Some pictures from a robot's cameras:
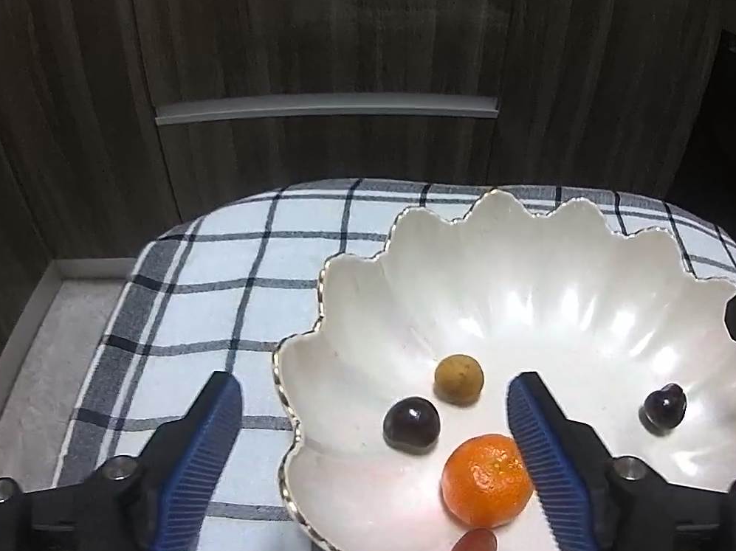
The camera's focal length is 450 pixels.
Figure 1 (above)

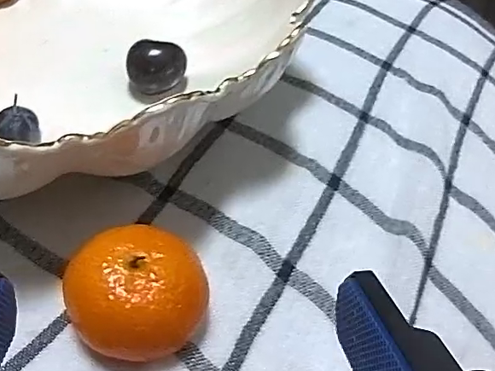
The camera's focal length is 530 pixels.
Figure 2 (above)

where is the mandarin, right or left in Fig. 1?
right
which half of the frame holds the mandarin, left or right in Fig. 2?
left
